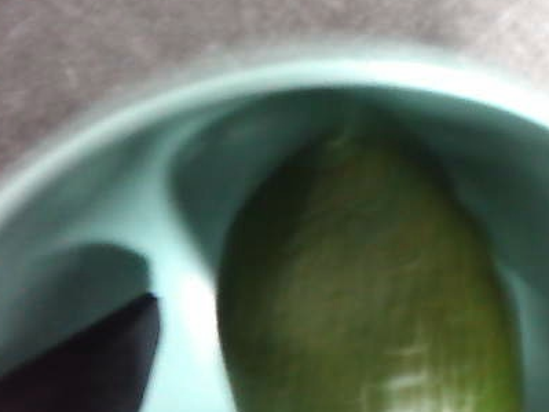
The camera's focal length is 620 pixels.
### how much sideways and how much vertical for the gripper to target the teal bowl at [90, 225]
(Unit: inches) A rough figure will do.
Move the gripper 2in to the left and 1in up.

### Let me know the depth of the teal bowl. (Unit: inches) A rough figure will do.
4in.

